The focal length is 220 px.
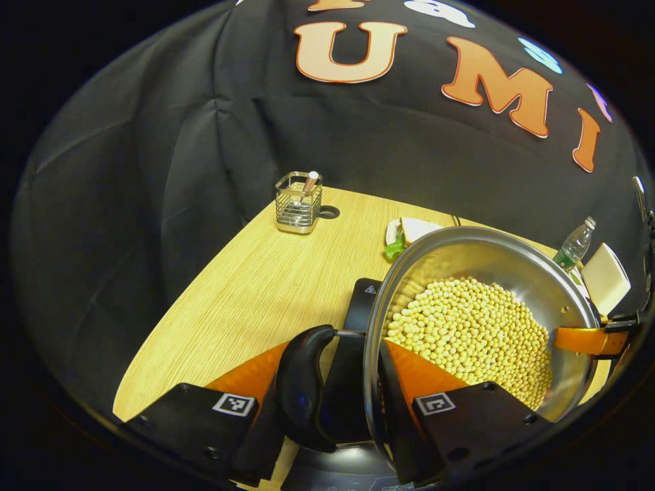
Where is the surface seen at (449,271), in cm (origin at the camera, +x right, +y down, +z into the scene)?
(12.4, 3.0, 19.4)

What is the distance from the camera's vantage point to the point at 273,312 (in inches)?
11.42

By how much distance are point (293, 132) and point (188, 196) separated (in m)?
0.40

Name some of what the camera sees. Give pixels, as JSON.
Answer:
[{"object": "black induction cooktop", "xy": [346, 354]}, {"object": "black side handle", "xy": [305, 382]}]

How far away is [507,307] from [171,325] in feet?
1.49

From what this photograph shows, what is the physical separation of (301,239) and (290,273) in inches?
3.51

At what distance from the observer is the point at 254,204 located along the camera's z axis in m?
0.65

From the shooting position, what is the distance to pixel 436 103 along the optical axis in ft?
0.96

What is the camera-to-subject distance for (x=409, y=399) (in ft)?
0.21

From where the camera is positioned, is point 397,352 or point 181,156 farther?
point 181,156

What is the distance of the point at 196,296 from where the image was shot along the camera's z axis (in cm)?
28.9

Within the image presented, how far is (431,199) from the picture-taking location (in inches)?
19.62

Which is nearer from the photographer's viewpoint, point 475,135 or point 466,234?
point 466,234

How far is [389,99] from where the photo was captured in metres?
0.32

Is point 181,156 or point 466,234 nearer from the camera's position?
point 466,234

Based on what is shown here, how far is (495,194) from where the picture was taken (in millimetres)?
418

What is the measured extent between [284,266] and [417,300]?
241mm

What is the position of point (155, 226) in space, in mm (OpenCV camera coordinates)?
(-514, -67, 492)
